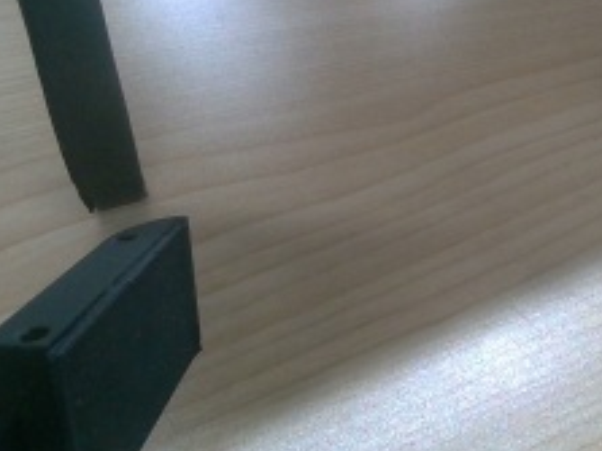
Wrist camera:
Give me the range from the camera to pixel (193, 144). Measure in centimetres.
The depth is 17.4 cm.
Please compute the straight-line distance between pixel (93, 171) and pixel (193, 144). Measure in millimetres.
Estimated: 37 mm.
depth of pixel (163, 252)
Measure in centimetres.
Depth: 8.3 cm.
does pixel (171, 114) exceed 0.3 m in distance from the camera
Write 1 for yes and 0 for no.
0
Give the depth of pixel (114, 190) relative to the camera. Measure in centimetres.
I'd say 15.1 cm.
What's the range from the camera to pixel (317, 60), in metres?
Close to 0.203 m.
